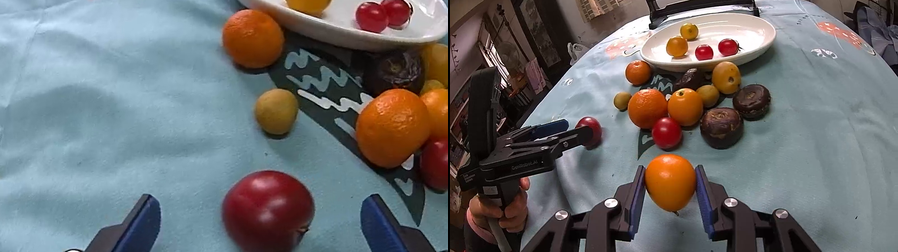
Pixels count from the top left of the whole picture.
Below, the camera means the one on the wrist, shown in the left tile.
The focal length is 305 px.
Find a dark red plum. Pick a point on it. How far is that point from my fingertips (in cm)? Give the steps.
Where the fingertips would meet: pixel (259, 194), depth ≈ 13.1 cm
Dark red plum: pixel (267, 213), depth ≈ 11.3 cm
Ahead = object depth - fingertip depth = 11.3 - 13.1 = -1.8 cm
Right of the fingertips ≈ 0.3 cm
Down from the fingertips ≈ 0.3 cm
Straight-line distance = √(ahead² + right² + down²) = √((-1.8)² + 0.3² + 0.3²) = 1.8 cm
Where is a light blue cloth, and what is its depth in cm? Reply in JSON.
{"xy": [86, 109], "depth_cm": 17.3}
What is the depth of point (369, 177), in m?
0.164
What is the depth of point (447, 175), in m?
0.151
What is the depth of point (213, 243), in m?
0.132
